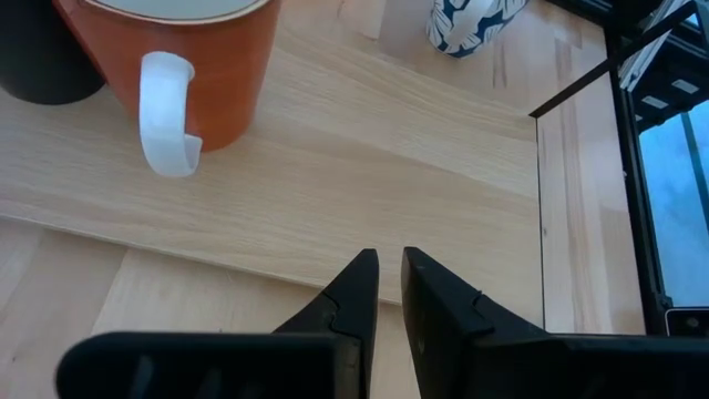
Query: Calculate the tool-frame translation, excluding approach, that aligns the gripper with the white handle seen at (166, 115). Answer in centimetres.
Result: 8.0 centimetres to the left, 4.1 centimetres up
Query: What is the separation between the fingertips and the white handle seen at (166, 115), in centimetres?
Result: 9.7 centimetres
